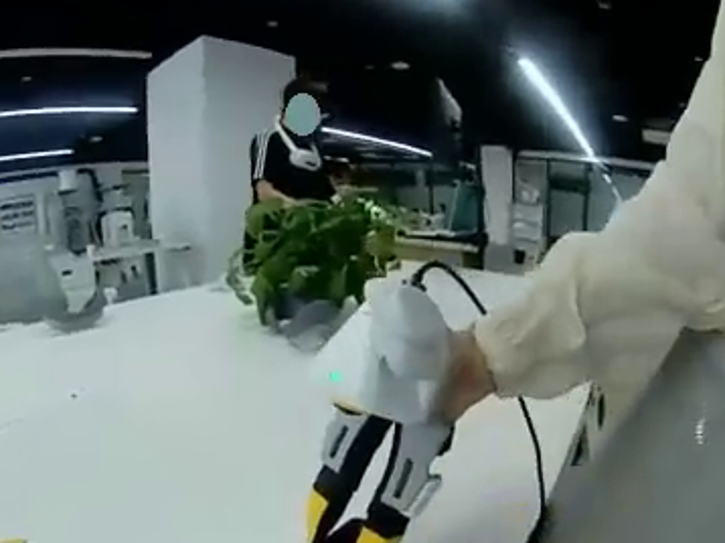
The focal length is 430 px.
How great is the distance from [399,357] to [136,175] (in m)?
5.279

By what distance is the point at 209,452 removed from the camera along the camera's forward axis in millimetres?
400

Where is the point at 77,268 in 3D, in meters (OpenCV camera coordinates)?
(-1.761, -0.078, 2.256)

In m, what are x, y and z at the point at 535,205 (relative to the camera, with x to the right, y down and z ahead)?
(2.622, -1.045, 6.024)

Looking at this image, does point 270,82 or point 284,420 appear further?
point 270,82

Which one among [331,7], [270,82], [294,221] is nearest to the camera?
[294,221]

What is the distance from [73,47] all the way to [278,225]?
320.1 cm

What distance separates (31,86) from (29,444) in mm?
4139

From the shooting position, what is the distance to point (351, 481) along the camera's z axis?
0.286 meters

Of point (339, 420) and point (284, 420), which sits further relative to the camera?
point (284, 420)

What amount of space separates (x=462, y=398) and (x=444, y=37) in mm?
3466

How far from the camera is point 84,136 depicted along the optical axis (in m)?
4.315

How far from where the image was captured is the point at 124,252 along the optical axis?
2681mm

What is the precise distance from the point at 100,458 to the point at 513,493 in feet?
1.414

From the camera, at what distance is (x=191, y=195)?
2984mm

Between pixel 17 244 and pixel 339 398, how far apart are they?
1.852 m

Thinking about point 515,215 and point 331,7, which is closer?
point 331,7

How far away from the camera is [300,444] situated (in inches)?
16.96

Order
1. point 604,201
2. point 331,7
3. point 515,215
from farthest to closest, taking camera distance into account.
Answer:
point 515,215, point 604,201, point 331,7

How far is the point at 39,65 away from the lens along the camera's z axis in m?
2.597

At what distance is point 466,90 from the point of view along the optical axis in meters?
4.020

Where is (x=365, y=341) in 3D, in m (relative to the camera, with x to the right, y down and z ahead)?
(0.002, 0.037, 0.228)

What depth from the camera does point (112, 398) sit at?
503 millimetres
